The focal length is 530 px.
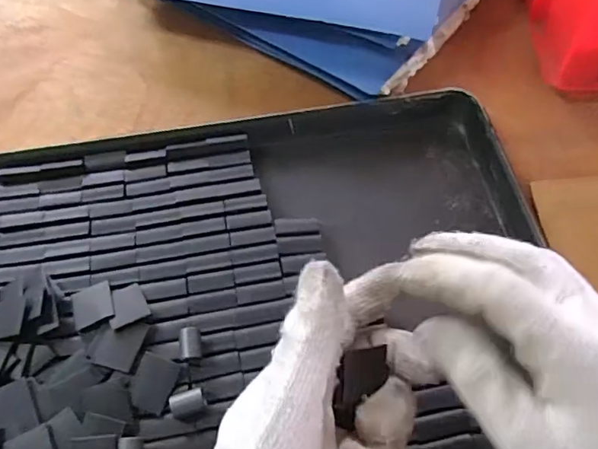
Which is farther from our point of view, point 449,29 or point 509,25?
point 509,25

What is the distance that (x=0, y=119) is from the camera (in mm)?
471

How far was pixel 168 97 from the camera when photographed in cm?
48.6

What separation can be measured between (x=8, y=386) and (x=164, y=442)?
105 millimetres

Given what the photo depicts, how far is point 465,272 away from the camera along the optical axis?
23.0 cm

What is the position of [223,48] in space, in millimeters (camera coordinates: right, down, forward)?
(-72, -169, 514)

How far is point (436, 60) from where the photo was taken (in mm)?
508

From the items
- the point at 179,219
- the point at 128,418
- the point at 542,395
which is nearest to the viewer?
the point at 542,395

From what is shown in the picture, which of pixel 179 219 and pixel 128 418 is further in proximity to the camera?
pixel 179 219

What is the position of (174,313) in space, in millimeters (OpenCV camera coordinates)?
(-84, 60, 357)

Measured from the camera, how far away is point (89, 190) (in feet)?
1.353

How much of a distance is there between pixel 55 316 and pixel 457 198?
1.008 feet

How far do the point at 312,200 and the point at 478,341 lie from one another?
21.9 centimetres

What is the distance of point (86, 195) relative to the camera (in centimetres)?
41.2

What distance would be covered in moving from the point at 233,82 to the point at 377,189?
0.168m

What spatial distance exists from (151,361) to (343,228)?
16.9 cm

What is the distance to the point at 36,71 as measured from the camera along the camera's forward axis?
50.2 cm

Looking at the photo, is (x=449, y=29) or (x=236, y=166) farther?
(x=449, y=29)

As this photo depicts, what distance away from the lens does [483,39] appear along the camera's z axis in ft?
1.710

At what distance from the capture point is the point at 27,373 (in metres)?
0.334

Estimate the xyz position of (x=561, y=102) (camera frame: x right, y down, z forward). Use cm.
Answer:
(23.4, -10.9, 48.2)

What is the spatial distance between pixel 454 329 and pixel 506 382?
0.097 ft

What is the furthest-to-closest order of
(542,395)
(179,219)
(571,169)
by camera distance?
(571,169) > (179,219) > (542,395)
